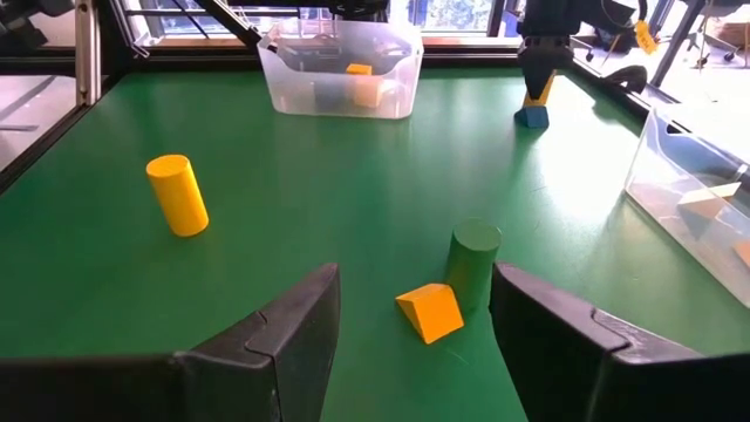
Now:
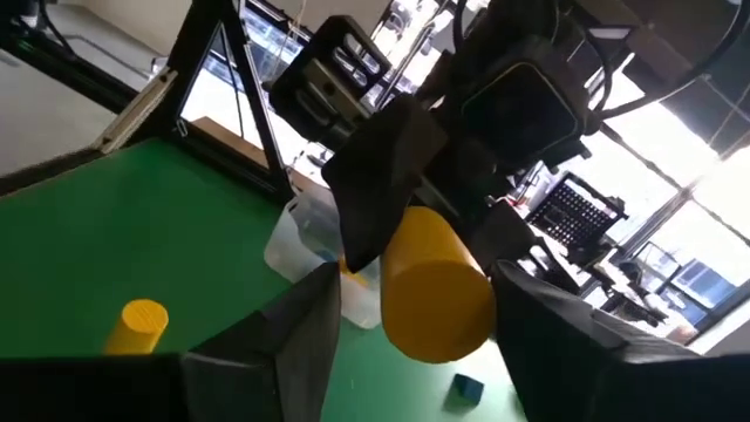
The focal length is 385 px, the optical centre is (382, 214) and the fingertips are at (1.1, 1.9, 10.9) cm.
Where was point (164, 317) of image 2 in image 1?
[185, 159]
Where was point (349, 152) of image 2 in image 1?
out of view
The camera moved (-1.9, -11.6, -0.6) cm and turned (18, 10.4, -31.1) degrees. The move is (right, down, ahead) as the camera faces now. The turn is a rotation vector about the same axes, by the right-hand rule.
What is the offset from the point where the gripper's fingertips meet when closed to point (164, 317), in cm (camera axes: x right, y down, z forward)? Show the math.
Same point in image 1: (185, 159)
Lens distortion: small
Corrected for the turn = (185, 159) rotated by (-18, -10.4, 31.1) degrees = (131, 155)
Shift in y = 155 - 317 = -162 px
Pixels from centre = 155 - 214 = -59 px
Depth = (focal length * move down - pixels from centre * move ahead) / shift = (385 * (-11.6) - (-59) * (-0.6)) / (-162) = (-4466 - 35.4) / (-162) = -4501.4 / (-162) = 27.8 cm
Right of the camera ~ -15.9 cm
Down from the camera ~ 7.5 cm
From the fingertips = (right, down, depth) - fingertips = (-15.9, 7.5, 27.8) - (1.1, 1.9, 10.9) = (-17.0, 5.6, 16.9) cm
Would the fingertips close on that exact spot? no
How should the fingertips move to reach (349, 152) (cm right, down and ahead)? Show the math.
Same point in image 1: out of view, so can't triangulate
Depth ~ 17.0 cm
Right of the camera = (x - centre x) * depth / focal length = (349 - 382) * 17.0 / 385 = -1.5 cm
Down from the camera = (y - centre y) * depth / focal length = (152 - 214) * 17.0 / 385 = -2.7 cm
From the fingertips = (right, down, depth) - fingertips = (-1.5, -2.7, 17.0) - (1.1, 1.9, 10.9) = (-2.6, -4.6, 6.1) cm
Would the fingertips close on that exact spot? no
